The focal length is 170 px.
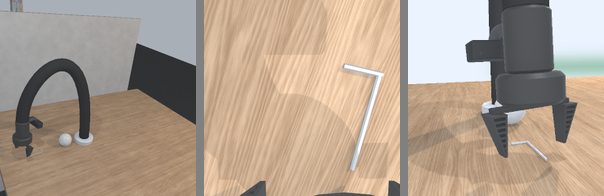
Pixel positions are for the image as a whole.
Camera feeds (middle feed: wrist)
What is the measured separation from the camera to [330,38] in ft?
0.36

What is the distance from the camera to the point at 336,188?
0.12m

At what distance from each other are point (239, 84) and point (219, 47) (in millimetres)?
26

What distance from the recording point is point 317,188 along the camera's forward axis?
12.4 centimetres

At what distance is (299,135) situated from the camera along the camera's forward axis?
0.12 m

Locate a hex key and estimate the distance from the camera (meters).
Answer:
(369, 108), 0.112 meters

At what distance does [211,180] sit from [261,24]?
11.3 centimetres

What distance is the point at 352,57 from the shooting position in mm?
111

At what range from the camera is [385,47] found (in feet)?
0.36

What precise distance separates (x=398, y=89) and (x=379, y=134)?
3.3 cm

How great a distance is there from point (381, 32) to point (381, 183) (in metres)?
0.10

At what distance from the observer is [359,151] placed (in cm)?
11.6

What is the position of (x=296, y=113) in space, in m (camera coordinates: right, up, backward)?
(-0.003, -0.011, -0.117)

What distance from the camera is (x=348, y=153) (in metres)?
0.12

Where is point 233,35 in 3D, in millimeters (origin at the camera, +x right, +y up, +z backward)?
(-43, 39, -112)
